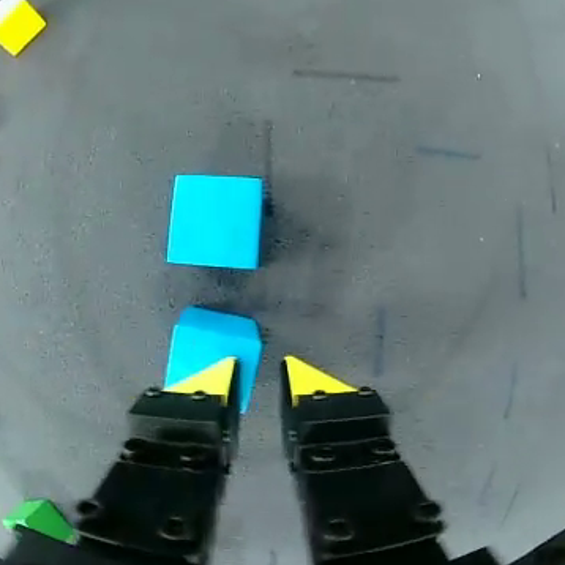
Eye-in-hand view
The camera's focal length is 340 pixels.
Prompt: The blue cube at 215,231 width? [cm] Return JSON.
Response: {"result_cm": 2.9}

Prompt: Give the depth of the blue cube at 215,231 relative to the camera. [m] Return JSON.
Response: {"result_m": 0.107}

